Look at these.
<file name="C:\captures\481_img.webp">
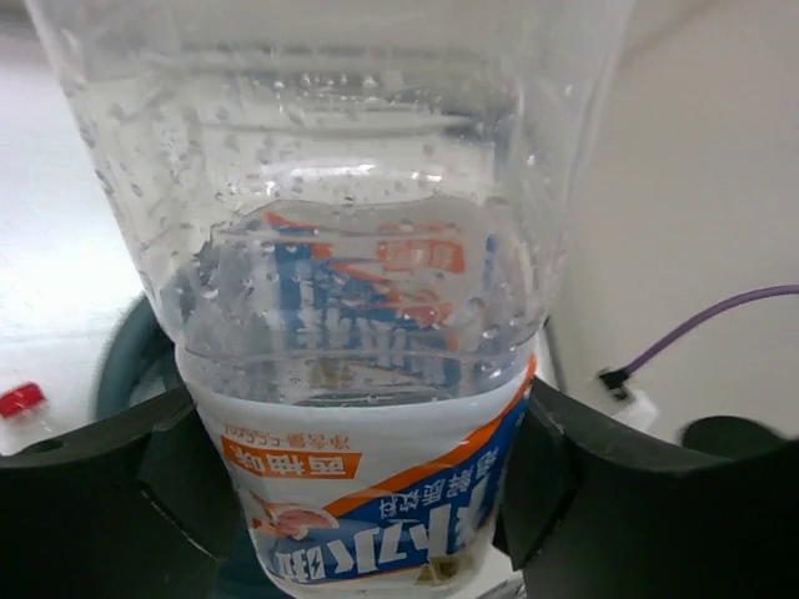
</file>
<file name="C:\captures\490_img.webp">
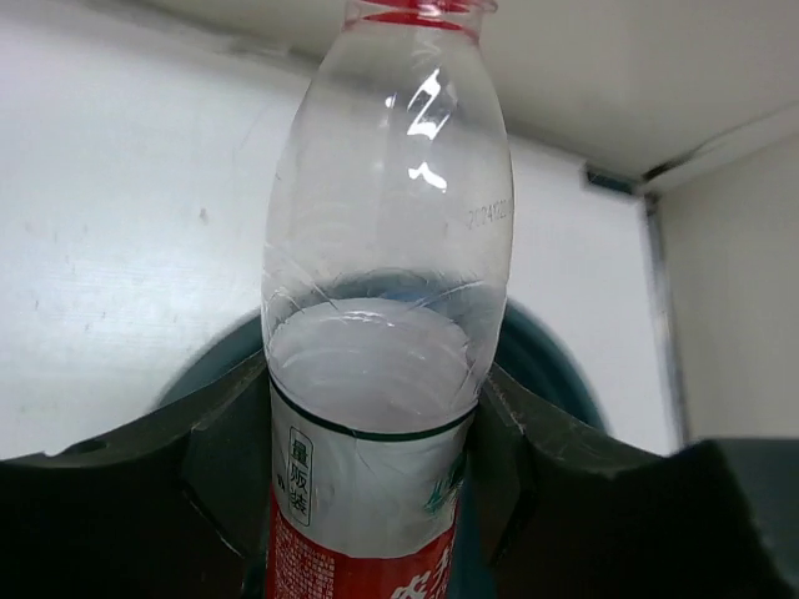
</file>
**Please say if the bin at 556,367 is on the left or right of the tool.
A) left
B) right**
B)

